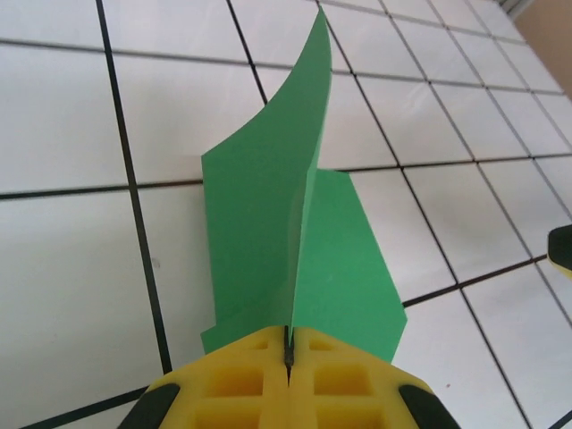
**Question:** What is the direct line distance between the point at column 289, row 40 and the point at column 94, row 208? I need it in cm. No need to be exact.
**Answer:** 22 cm

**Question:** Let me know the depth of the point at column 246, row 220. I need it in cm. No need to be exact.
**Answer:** 17 cm

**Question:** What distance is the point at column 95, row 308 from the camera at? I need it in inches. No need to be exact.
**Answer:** 6 in

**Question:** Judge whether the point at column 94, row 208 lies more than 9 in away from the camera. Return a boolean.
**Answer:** false

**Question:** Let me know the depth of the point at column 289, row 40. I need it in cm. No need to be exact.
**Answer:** 30 cm

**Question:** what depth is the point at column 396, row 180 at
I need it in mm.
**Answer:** 274 mm

